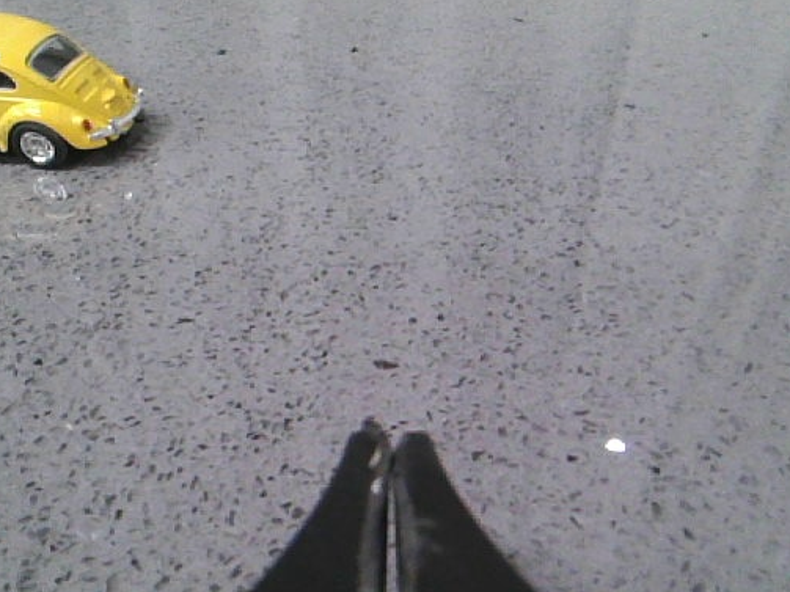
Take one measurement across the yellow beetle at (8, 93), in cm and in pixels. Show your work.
Physical size ~ 4.7 cm
Endpoints: (0, 150), (20, 16)
Size in pixels = sqrt((20 - 0)**2 + (150 - 16)**2) = 135 px
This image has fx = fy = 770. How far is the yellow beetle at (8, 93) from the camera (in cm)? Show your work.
Distance = focal length * physical size / size in pixels = 770 * 4.7 / 135 = 26.8 cm
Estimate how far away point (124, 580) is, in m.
0.144
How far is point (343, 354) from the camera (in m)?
0.194
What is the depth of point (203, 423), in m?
0.175
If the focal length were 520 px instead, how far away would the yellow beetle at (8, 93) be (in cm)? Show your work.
Distance = focal length * physical size / size in pixels = 520 * 4.7 / 135 = 18.1 cm
